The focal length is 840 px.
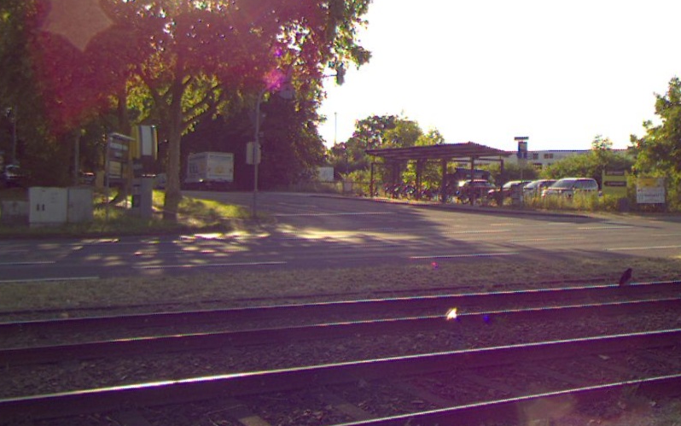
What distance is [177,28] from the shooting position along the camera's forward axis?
38023mm

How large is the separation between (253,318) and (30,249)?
1035 cm

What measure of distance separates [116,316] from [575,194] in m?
37.8

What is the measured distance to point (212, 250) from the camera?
18.3 meters

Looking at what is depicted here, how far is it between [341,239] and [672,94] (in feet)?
107

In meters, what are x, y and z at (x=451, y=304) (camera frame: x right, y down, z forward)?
(1.45, 1.14, 10.96)

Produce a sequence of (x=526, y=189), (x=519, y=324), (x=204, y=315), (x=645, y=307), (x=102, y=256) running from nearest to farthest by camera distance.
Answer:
(x=519, y=324) → (x=204, y=315) → (x=645, y=307) → (x=102, y=256) → (x=526, y=189)

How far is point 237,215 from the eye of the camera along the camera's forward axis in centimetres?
3291

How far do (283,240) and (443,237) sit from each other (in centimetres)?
436

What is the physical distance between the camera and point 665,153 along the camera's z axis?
46.5 m

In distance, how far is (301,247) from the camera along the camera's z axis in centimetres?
1933

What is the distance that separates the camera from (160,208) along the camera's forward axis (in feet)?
114

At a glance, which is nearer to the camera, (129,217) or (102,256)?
(102,256)

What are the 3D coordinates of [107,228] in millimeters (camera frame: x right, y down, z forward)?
(-7274, 434, 26650)

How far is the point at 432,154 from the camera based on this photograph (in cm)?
5508

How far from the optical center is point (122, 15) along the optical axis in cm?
3654

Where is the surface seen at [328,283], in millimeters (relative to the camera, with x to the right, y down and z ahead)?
(-166, 902, 11451)

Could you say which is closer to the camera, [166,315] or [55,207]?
[166,315]

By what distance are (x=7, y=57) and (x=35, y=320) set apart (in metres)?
34.2

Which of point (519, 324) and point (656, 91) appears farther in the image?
point (656, 91)

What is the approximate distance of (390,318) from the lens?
907cm

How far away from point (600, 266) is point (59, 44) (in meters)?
21.3

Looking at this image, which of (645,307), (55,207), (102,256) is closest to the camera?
(645,307)
